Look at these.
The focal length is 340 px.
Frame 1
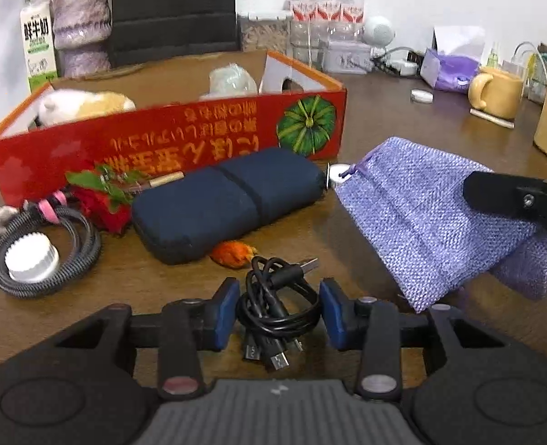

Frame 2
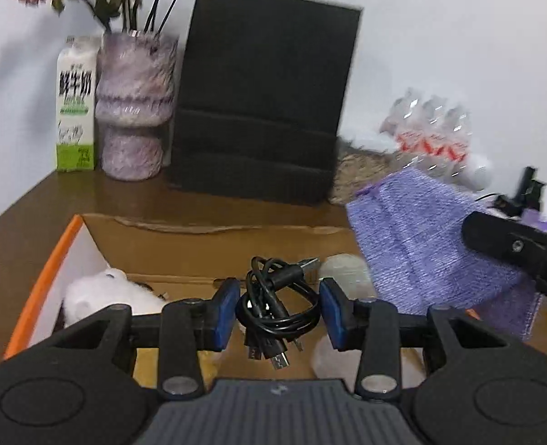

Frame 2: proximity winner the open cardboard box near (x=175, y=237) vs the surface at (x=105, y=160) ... the open cardboard box near (x=175, y=237)
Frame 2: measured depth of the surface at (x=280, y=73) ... 47 cm
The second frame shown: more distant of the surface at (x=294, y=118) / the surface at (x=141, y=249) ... the surface at (x=294, y=118)
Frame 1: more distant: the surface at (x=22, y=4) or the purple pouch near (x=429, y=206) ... the surface at (x=22, y=4)
